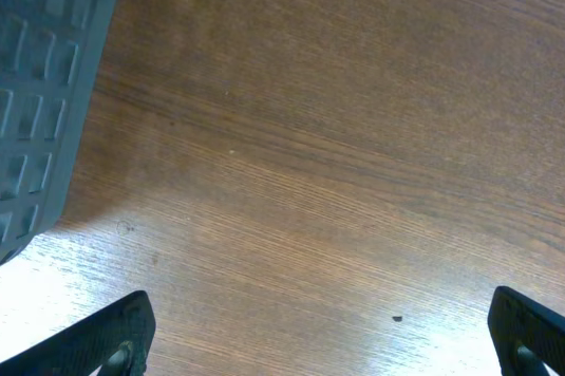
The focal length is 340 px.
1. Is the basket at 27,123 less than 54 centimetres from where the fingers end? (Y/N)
Y.
